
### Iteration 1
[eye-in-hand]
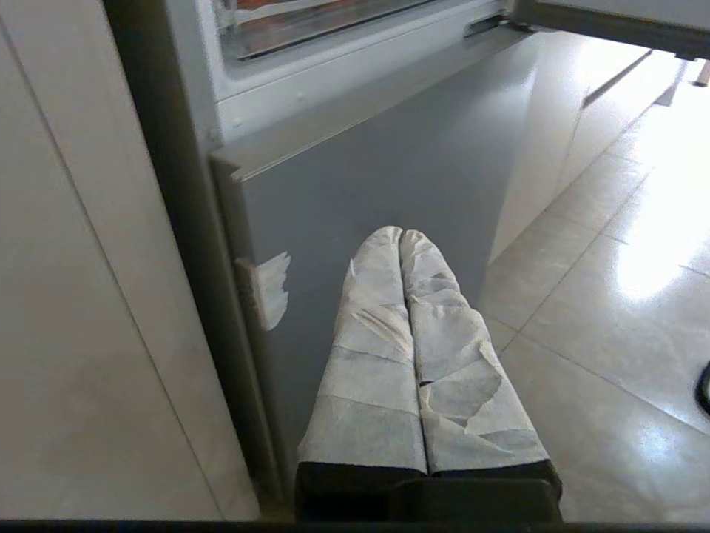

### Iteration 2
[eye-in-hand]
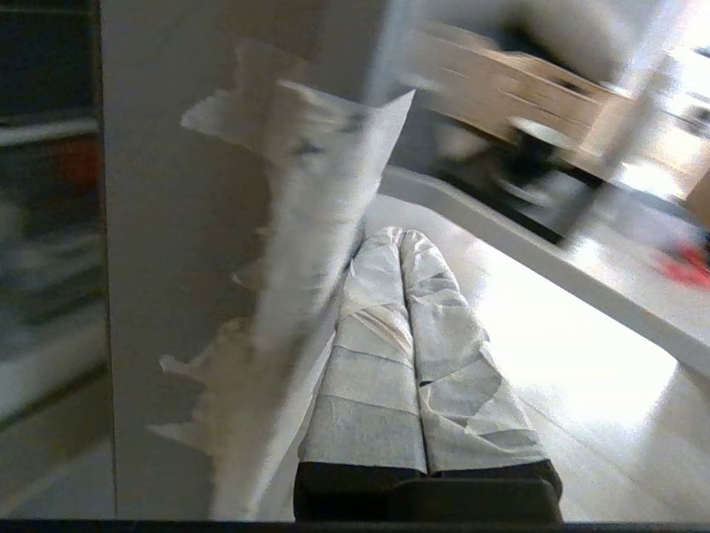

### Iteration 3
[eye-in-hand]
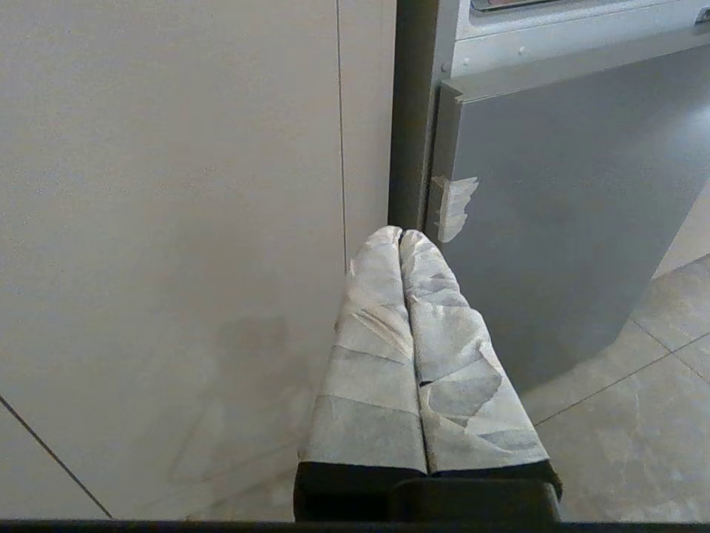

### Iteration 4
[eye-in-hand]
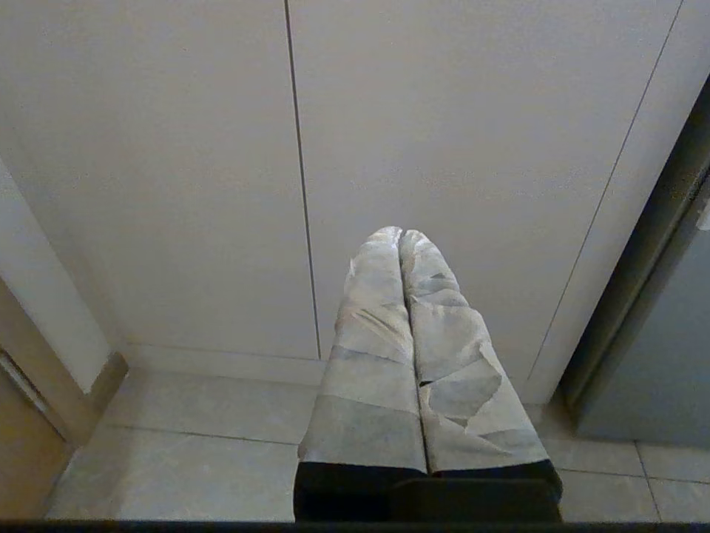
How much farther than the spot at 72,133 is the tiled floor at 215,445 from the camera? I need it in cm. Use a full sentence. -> How much farther the tiled floor at 215,445 is than the spot at 72,133 from the camera: 33.6 cm.
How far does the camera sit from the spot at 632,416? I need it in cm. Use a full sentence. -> From the lens, the spot at 632,416 is about 103.0 cm away.
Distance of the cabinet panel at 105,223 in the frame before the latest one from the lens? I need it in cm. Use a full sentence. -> The cabinet panel at 105,223 in the frame before the latest one lies at roughly 50.4 cm from the camera.
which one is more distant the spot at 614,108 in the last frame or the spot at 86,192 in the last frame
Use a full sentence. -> Comparing the spot at 86,192 in the last frame and the spot at 614,108 in the last frame, the more distant object is the spot at 86,192 in the last frame.
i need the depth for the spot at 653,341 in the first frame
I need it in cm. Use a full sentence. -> Seen from the camera, the spot at 653,341 in the first frame lies at a depth of 140.5 cm.
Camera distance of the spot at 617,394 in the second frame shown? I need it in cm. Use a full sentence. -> The spot at 617,394 in the second frame shown lies at roughly 191.1 cm from the camera.
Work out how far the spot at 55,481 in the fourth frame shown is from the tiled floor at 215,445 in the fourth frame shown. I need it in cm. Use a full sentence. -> The Euclidean distance from the spot at 55,481 in the fourth frame shown to the tiled floor at 215,445 in the fourth frame shown measures 34.1 cm.
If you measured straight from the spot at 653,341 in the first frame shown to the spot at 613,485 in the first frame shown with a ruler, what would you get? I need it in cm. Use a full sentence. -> The spot at 613,485 in the first frame shown lies at a distance from the spot at 653,341 in the first frame shown of about 50.9 cm.
